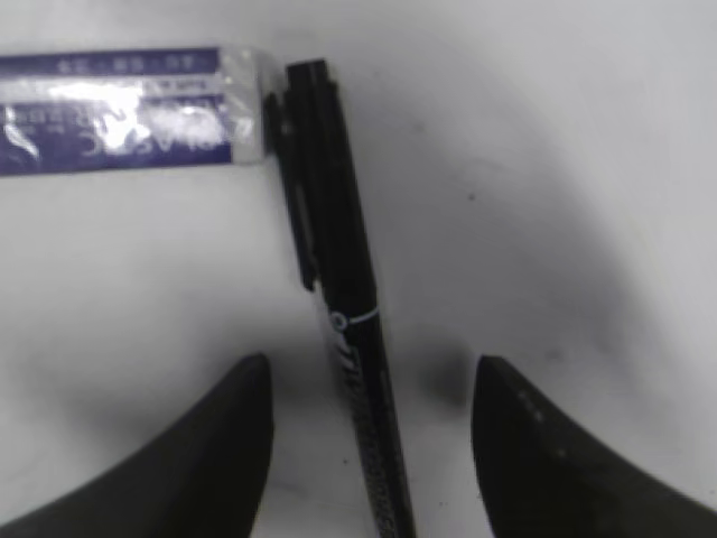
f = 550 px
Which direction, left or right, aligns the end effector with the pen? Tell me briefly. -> Should be left.
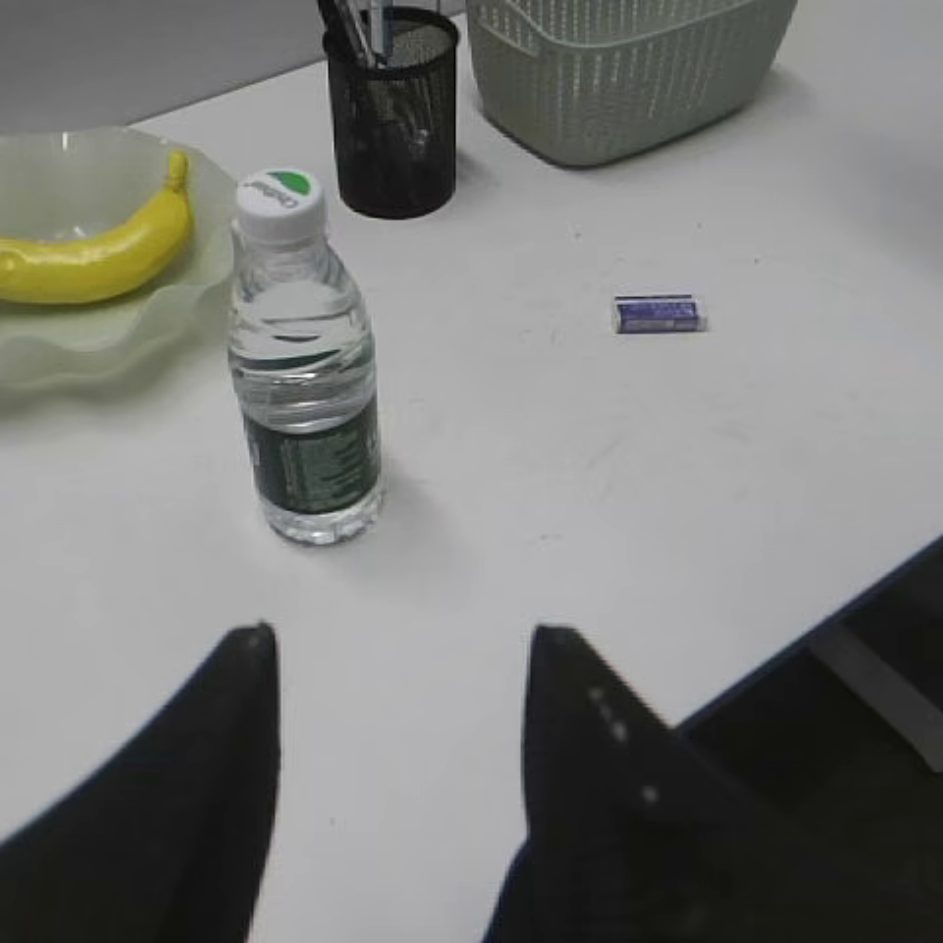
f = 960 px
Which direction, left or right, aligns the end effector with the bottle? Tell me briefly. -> Should be left.
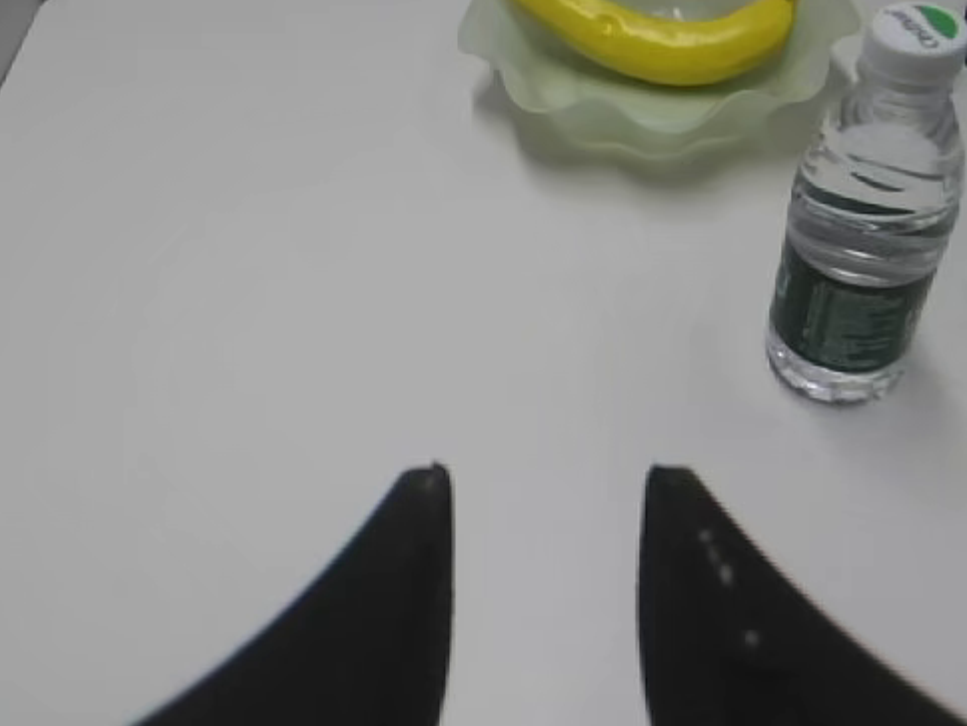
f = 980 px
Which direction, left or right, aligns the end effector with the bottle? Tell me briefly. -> Should be right.
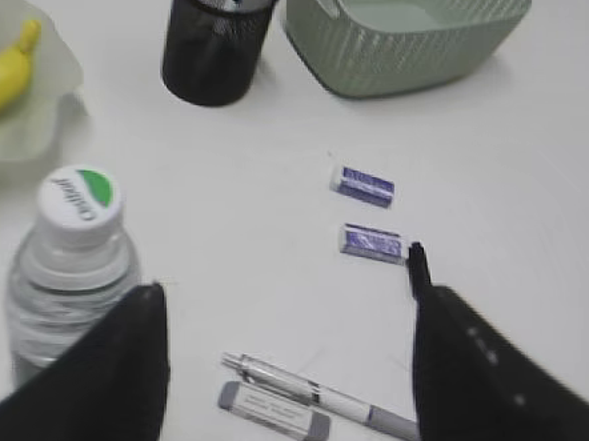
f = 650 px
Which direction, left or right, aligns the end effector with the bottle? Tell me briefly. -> Should be left.
